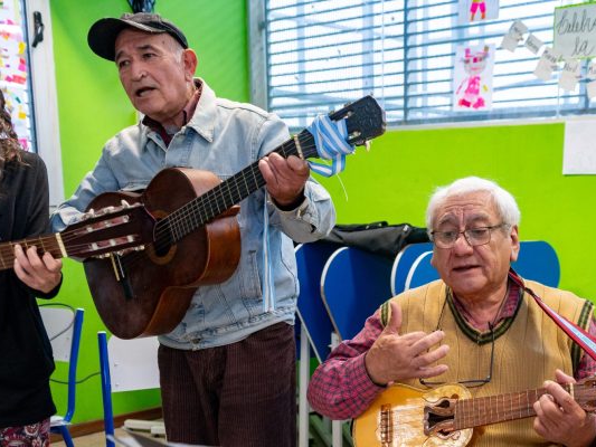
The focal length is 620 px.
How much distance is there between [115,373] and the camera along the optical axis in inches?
113

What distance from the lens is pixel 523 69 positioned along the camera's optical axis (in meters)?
2.91

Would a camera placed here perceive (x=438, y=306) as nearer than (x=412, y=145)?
Yes

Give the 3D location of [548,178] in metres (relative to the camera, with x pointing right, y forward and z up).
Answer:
(1.12, 2.87, 0.20)

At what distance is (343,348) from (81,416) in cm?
236

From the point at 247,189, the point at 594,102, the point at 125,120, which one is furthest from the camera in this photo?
the point at 125,120

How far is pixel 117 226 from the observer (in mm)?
1522

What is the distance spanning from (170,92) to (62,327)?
1.56 meters

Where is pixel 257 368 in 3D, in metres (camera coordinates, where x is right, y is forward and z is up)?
(-0.11, 1.60, -0.38)

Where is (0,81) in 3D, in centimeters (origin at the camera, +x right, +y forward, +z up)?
(-152, 308, 73)

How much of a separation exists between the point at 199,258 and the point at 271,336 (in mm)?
306

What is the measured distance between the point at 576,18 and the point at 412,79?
33.0 inches

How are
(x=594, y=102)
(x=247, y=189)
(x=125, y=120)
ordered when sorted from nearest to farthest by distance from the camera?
1. (x=247, y=189)
2. (x=594, y=102)
3. (x=125, y=120)

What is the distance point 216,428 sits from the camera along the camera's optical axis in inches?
65.0

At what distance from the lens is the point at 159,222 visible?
5.20ft

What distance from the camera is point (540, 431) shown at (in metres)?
1.33

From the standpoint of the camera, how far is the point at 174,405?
5.49 feet

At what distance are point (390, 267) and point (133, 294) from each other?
1.27 m

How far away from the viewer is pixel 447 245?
1.54 m

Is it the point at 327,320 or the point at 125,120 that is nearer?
the point at 327,320

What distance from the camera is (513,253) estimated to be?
159 centimetres

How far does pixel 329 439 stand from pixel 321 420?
0.19 m

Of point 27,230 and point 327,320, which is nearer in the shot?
point 27,230
